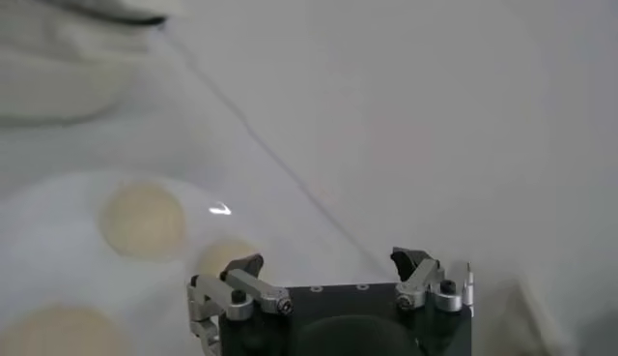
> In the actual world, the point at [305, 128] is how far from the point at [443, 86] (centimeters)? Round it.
26
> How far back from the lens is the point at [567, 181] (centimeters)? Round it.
49
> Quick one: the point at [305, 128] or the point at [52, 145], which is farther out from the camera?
point at [305, 128]
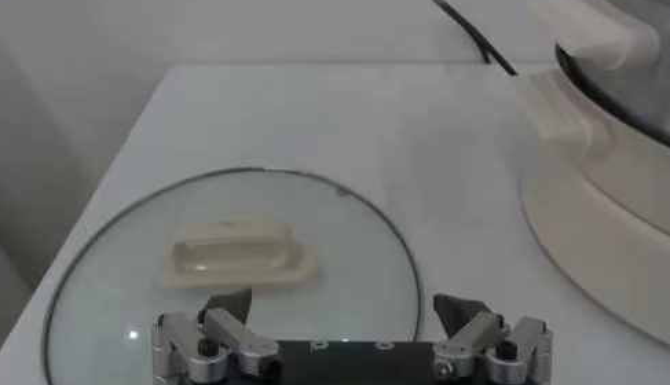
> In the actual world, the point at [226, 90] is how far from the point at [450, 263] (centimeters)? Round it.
36
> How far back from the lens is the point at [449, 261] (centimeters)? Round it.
38
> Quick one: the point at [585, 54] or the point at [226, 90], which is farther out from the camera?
point at [226, 90]
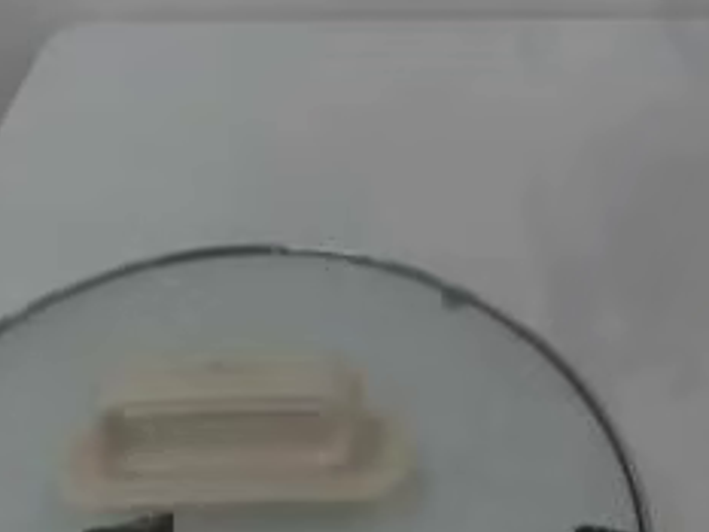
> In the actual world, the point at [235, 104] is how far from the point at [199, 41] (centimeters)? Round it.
8
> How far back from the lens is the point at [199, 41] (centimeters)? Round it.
62
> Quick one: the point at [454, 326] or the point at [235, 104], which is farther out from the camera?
point at [235, 104]
